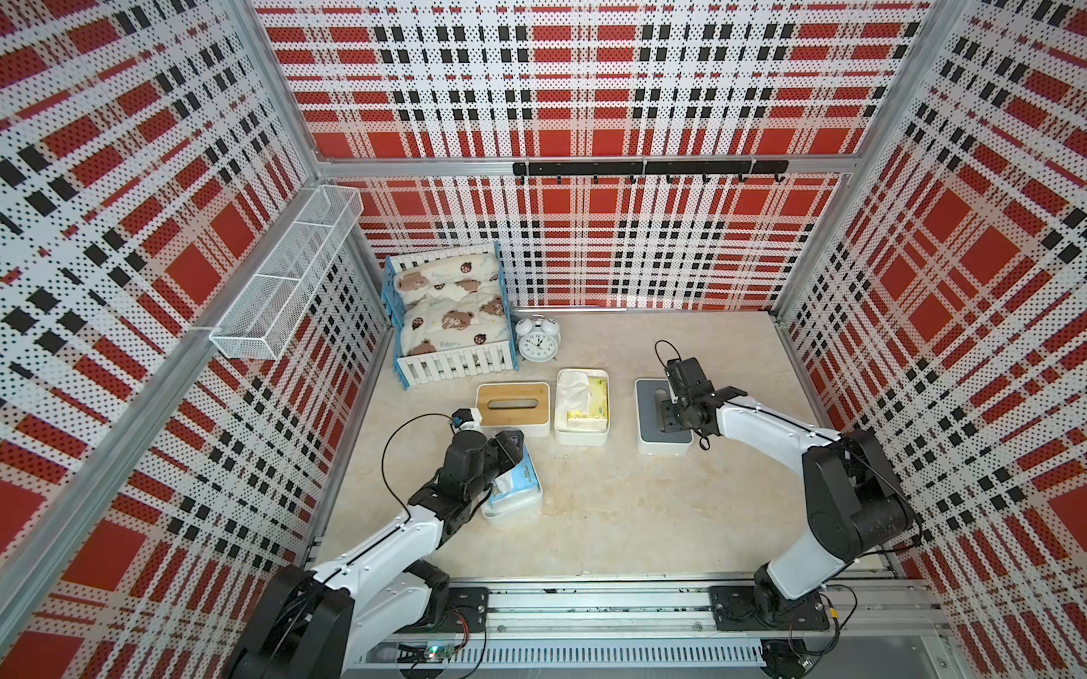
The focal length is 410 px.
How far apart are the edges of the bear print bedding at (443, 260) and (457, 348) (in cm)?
24.0
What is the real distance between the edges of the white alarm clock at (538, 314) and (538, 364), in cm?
13.7
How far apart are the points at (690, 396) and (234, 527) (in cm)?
81.2
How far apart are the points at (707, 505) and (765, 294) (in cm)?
67.5
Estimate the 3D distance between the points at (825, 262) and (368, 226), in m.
1.186
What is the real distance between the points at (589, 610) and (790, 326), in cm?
96.5
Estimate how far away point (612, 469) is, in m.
0.928
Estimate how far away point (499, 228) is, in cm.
108.5
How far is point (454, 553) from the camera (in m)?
0.818
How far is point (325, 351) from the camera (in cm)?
97.4
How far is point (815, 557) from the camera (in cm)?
54.4
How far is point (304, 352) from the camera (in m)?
0.894
